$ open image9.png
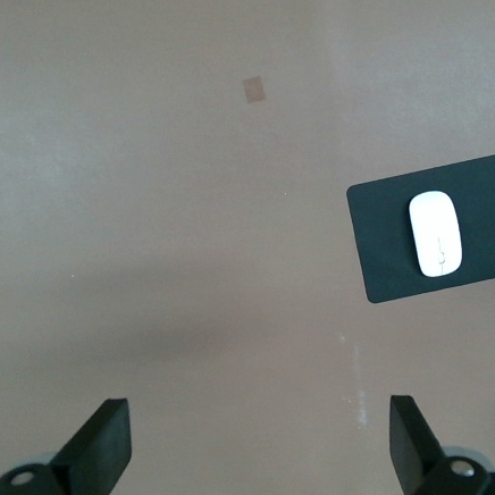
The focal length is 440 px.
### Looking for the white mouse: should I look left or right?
Right.

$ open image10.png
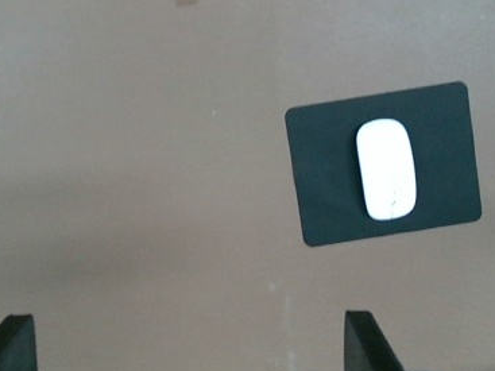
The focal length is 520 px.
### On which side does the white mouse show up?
Right.

